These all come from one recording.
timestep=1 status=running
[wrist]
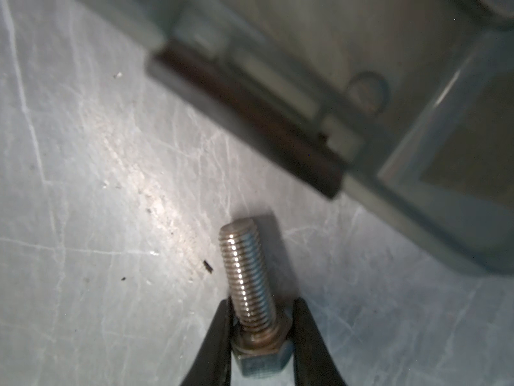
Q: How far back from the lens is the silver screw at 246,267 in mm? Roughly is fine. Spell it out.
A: Eighty millimetres
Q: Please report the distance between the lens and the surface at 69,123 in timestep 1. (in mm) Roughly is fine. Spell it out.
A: Eighty-four millimetres
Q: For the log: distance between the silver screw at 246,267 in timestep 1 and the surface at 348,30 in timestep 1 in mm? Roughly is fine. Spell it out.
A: Eighty-four millimetres
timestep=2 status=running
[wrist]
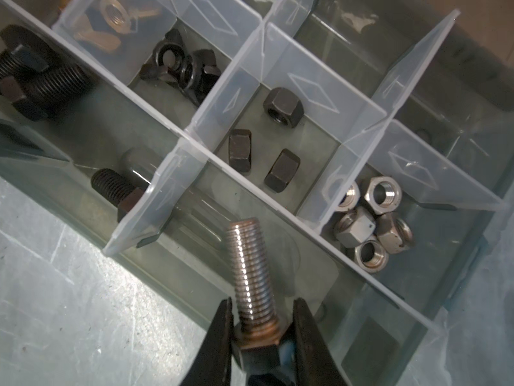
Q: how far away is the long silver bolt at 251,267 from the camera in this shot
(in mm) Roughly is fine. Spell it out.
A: Eighty-two millimetres
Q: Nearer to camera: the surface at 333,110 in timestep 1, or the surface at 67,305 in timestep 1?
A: The surface at 333,110 in timestep 1
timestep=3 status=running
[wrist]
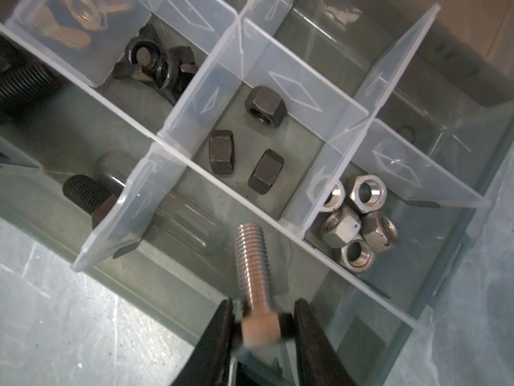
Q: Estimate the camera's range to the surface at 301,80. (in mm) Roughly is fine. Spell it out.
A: One hundred five millimetres
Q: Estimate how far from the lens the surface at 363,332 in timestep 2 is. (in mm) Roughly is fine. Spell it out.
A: One hundred thirty-seven millimetres
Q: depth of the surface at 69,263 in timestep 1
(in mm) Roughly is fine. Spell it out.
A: Ninety-nine millimetres
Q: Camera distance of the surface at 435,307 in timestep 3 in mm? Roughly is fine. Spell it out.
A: One hundred sixty-one millimetres
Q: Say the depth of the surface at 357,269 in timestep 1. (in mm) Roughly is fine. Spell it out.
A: Ninety-two millimetres
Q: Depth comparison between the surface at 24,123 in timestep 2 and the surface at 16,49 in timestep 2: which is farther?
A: The surface at 24,123 in timestep 2
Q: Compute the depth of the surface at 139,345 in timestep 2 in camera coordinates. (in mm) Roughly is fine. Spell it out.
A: One hundred fifty-four millimetres
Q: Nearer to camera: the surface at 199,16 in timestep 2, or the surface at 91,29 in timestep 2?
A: The surface at 91,29 in timestep 2
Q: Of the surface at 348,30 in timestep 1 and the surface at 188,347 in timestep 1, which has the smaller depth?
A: The surface at 348,30 in timestep 1
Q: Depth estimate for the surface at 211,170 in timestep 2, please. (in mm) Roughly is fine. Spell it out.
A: One hundred fifty-two millimetres
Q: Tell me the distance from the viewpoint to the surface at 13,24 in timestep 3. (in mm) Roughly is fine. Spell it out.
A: Eighty-nine millimetres
